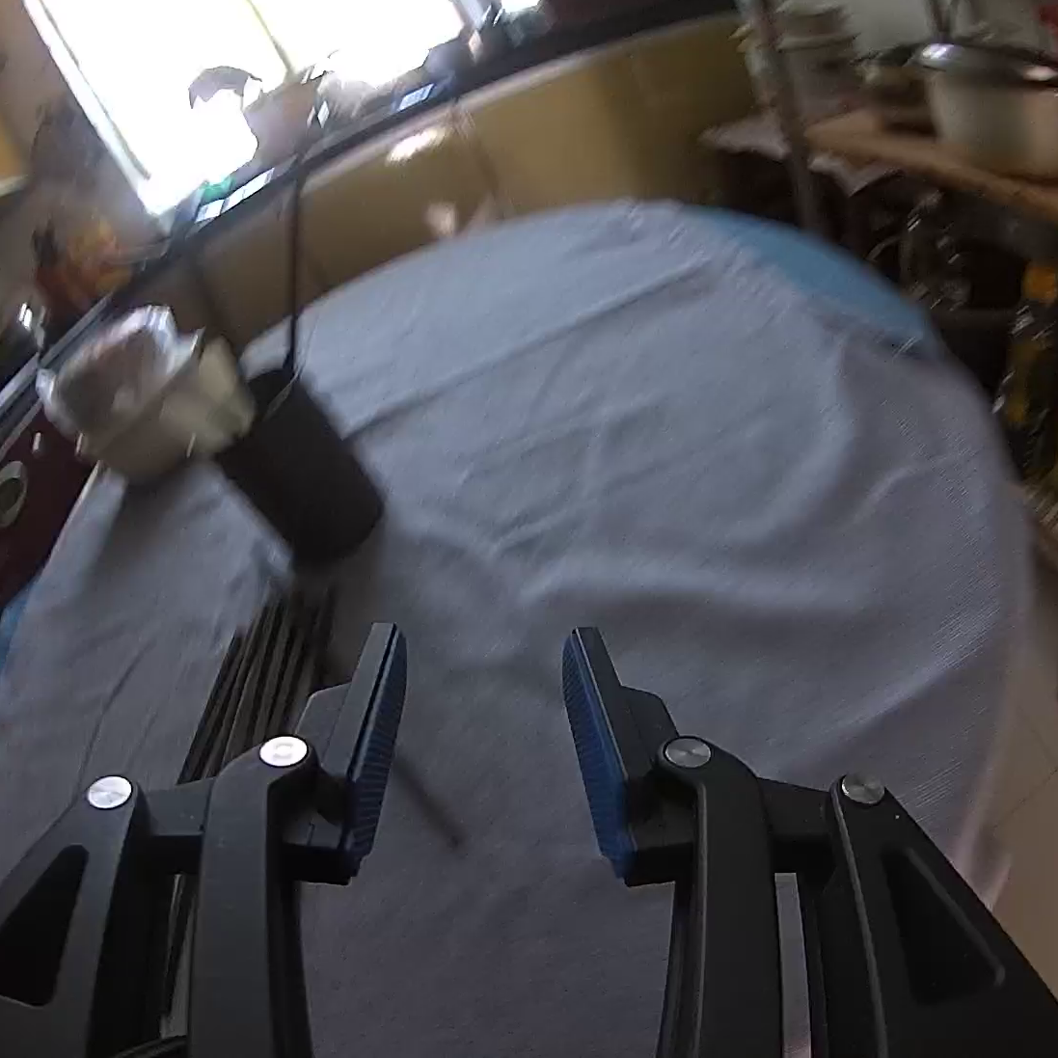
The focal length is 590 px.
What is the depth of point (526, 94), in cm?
105.3
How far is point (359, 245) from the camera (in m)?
1.180
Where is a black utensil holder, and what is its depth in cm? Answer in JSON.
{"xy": [293, 468], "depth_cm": 30.8}
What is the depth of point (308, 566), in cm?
35.0
